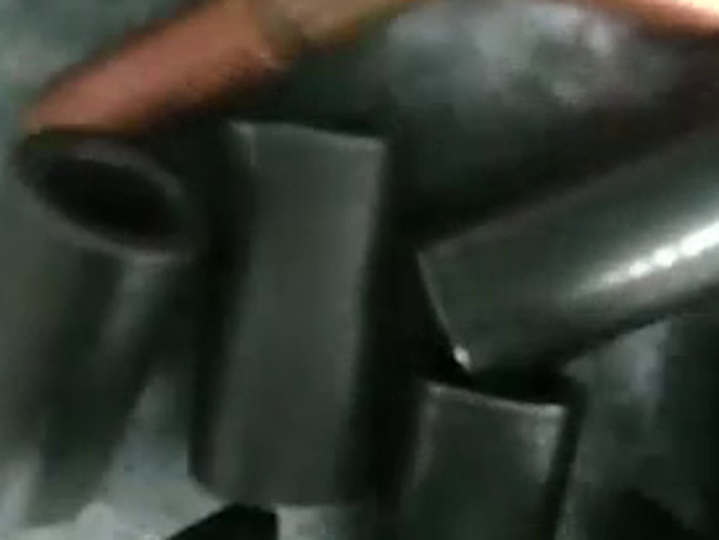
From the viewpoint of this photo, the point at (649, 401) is 0.116 metres away.
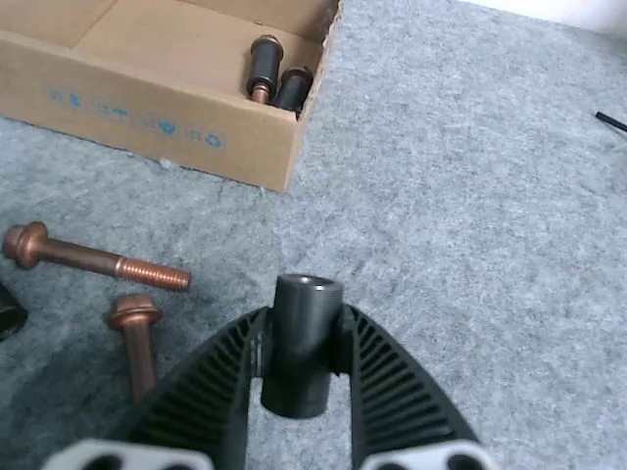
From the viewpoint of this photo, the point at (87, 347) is 0.174 metres away.
